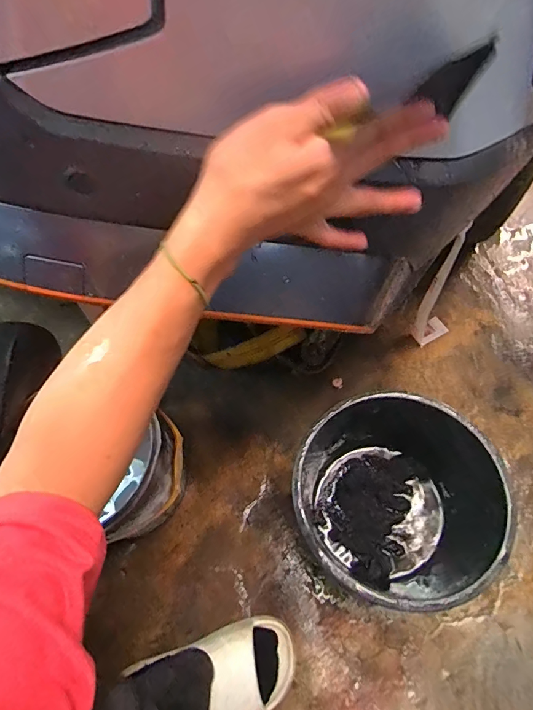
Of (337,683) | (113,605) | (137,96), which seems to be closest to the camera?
(137,96)

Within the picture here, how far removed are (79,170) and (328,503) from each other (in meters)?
0.591

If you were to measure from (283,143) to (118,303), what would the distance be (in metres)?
0.150

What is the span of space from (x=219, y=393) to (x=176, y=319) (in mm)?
538

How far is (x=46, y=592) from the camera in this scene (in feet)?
0.800

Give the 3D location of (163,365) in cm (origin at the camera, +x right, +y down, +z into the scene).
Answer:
(-7.1, 0.8, 28.7)

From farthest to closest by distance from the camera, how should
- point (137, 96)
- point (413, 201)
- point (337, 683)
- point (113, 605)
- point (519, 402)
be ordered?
point (519, 402), point (113, 605), point (337, 683), point (413, 201), point (137, 96)

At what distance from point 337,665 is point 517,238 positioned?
94.3cm

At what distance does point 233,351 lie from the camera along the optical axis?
0.736 meters

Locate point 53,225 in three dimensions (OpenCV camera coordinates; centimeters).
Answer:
(-17.2, -10.4, 33.7)

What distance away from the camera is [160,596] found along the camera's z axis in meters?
0.668

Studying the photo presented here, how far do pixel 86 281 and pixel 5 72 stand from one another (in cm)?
14.9

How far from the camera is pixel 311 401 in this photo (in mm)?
780

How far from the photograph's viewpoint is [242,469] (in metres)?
0.751

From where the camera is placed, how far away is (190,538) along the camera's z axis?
70.4 cm

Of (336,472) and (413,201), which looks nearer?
(413,201)

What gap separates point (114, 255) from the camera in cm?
34.6

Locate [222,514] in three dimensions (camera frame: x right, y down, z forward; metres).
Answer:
(-0.077, 0.280, 0.718)

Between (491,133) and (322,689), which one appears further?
(322,689)

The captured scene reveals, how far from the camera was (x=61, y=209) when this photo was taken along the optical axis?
1.081ft

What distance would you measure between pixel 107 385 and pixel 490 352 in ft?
2.527

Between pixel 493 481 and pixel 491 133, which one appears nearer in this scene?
pixel 491 133

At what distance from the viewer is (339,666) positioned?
1.989 ft
